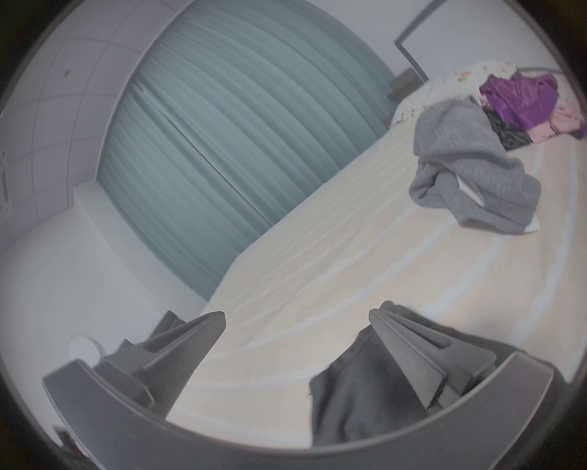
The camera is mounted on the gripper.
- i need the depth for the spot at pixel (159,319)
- roughly 147.0 cm
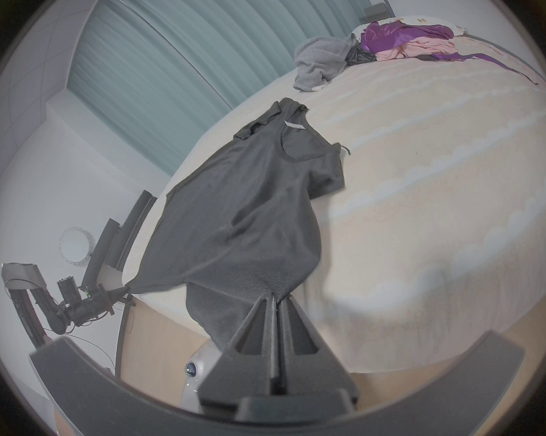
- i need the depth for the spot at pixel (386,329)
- roughly 6.8 cm
